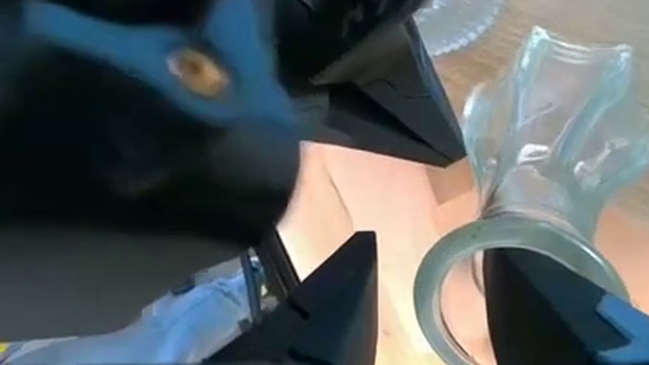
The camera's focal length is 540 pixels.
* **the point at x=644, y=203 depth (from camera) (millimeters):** 192
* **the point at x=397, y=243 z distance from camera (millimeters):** 296
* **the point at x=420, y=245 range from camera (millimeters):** 289
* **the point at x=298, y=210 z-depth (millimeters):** 329
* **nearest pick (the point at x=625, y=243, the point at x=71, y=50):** point at x=71, y=50
